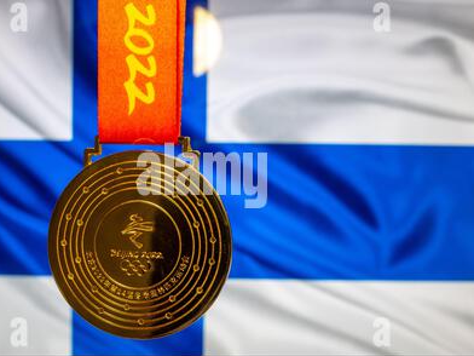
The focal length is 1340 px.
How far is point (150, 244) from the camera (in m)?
0.611
